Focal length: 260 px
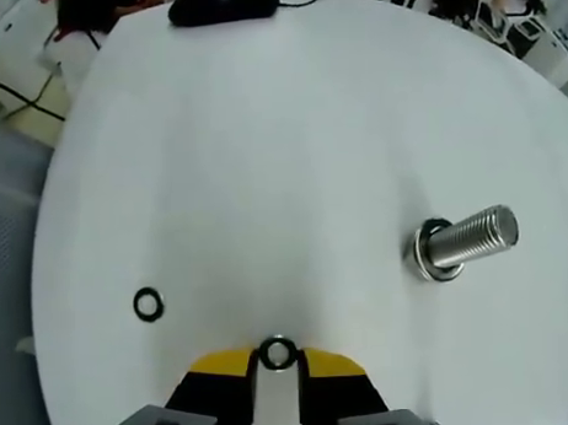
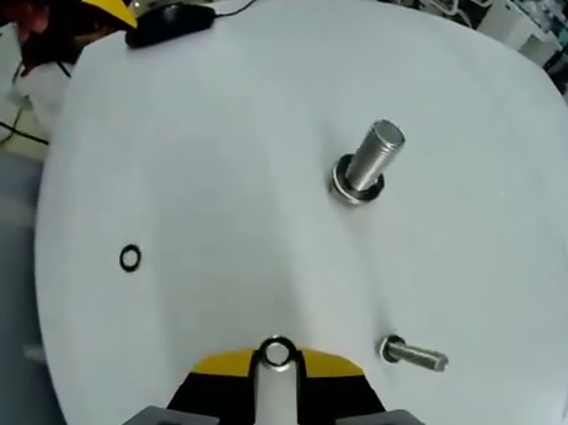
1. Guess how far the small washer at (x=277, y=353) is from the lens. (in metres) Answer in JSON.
{"answer_m": 0.120}
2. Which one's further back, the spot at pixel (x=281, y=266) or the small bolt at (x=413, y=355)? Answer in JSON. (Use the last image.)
{"answer": "spot at pixel (x=281, y=266)"}
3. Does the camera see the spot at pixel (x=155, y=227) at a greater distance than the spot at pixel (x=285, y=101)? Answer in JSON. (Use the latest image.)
{"answer": false}
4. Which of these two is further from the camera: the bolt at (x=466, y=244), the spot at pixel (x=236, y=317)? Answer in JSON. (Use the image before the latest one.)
{"answer": "spot at pixel (x=236, y=317)"}
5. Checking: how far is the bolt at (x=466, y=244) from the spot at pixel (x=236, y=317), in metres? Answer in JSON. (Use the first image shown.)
{"answer_m": 0.115}
